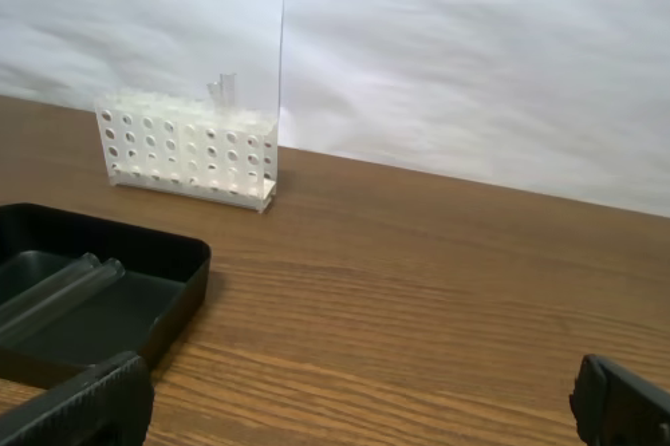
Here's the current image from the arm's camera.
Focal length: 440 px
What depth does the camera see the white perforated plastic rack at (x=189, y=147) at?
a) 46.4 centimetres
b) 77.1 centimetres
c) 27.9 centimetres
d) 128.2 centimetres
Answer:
a)
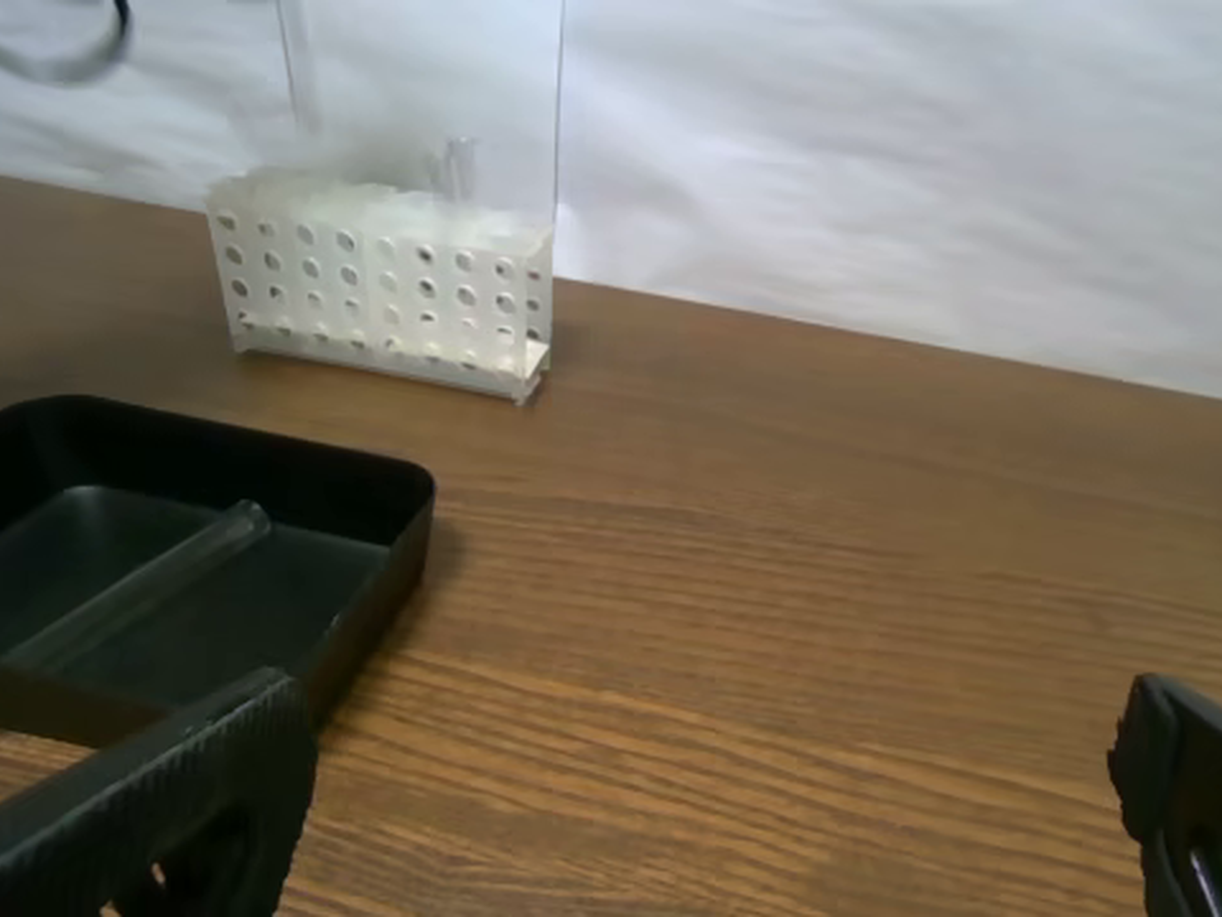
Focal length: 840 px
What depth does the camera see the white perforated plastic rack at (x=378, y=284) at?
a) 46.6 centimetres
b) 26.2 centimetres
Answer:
a)
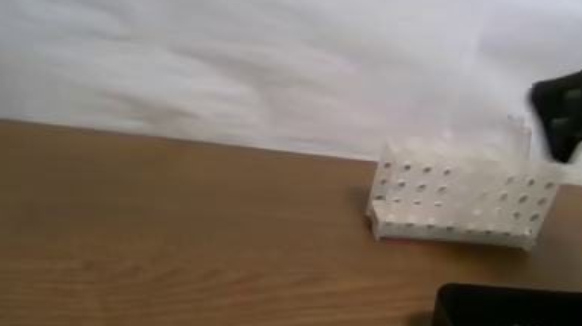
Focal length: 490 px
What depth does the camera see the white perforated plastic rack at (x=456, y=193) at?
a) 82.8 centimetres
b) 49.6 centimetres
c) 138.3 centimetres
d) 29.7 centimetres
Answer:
b)
